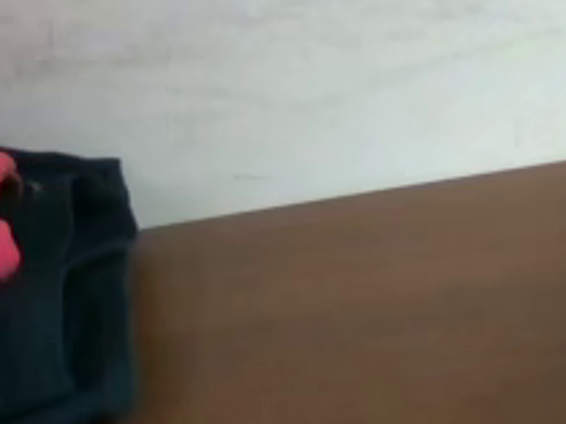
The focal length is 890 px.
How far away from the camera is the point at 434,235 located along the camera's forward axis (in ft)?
1.81

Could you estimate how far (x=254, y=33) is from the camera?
0.59 meters

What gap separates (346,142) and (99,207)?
0.18 meters

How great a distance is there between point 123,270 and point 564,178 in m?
0.30

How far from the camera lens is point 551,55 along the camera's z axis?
59.1 cm

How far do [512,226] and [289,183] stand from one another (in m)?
0.17

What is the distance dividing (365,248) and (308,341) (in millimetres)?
105

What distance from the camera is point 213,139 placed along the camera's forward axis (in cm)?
62.4

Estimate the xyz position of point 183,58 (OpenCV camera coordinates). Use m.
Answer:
(-0.061, -0.098, 0.601)

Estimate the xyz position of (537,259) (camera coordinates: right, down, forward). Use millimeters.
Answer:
(148, 27, 498)

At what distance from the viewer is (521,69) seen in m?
0.59

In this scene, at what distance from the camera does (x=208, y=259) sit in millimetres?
581

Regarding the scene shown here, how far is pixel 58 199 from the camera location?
50.2cm

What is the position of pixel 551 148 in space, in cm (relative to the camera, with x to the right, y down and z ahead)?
(19.2, -4.6, 61.7)

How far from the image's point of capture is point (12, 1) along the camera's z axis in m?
0.59

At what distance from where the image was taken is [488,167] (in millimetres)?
625
